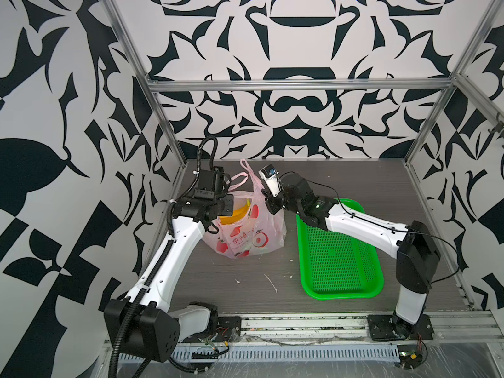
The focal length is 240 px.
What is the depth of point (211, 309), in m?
0.655
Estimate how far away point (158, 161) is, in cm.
107.3
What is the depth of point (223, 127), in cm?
114.2
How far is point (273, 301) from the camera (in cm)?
81.5
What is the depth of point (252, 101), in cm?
103.6
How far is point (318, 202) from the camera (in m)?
0.630
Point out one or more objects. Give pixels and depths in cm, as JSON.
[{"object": "aluminium base rail", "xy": [278, 329], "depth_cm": 76.6}]
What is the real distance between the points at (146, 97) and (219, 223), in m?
0.639
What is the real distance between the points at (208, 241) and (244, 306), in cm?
25.2
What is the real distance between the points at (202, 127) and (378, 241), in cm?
94.9
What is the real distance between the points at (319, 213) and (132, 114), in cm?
79.3
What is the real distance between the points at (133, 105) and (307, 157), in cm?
80.7
